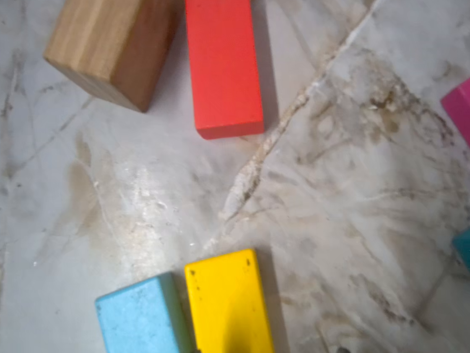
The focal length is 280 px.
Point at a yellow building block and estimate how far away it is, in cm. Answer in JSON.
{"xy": [224, 281], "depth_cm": 11.4}
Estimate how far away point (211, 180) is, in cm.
13.3
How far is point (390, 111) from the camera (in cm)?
13.4
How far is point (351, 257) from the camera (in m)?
0.128
